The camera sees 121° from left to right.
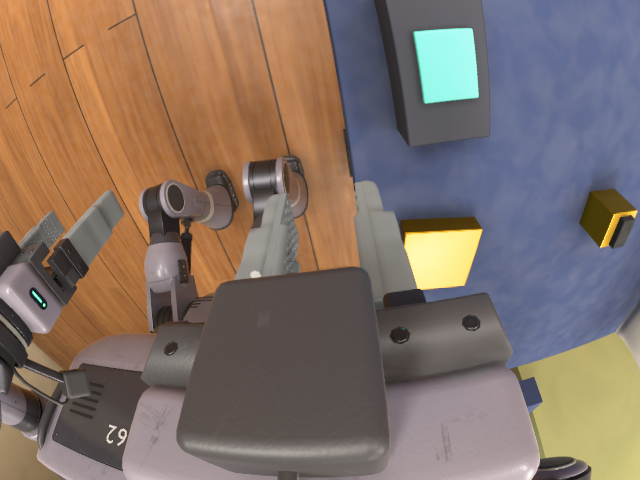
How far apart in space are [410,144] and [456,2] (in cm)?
13.0

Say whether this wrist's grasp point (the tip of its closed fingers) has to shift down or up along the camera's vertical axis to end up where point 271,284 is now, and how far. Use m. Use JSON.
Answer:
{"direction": "down", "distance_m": 0.024}

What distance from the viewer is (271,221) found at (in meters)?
0.132

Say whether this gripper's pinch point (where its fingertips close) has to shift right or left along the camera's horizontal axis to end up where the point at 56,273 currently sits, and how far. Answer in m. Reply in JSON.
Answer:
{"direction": "left", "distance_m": 0.193}

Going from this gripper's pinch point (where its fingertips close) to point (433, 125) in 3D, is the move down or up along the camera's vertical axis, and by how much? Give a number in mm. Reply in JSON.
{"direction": "up", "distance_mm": 81}

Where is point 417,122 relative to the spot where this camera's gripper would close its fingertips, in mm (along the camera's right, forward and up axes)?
(79, 74, 82)

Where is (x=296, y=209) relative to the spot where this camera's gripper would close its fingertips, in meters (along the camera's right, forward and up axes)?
(-0.081, 0.849, 0.086)

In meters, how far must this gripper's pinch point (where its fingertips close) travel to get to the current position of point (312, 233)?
1.174

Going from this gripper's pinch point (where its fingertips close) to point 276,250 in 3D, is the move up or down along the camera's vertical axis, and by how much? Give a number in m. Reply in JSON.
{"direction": "down", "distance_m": 0.020}

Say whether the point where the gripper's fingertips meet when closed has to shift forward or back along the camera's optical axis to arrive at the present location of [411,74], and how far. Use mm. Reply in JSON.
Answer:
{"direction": "forward", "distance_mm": 49}

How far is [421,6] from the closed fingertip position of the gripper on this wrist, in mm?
175

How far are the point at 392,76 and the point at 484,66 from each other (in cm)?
8.1

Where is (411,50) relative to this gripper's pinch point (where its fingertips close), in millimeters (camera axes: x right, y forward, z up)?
(67, 36, 129)

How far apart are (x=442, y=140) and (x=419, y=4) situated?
4.64 inches

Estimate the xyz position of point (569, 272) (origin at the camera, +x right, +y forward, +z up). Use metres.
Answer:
(0.450, 0.415, -0.059)

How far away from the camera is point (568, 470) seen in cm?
13.8

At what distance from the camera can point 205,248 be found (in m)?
1.396

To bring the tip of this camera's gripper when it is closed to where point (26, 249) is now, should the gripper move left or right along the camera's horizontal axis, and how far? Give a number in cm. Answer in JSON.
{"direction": "left", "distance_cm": 22.7}

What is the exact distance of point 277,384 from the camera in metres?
0.040

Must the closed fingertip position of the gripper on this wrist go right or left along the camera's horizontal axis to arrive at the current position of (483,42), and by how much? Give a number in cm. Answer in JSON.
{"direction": "right", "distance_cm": 12.8}
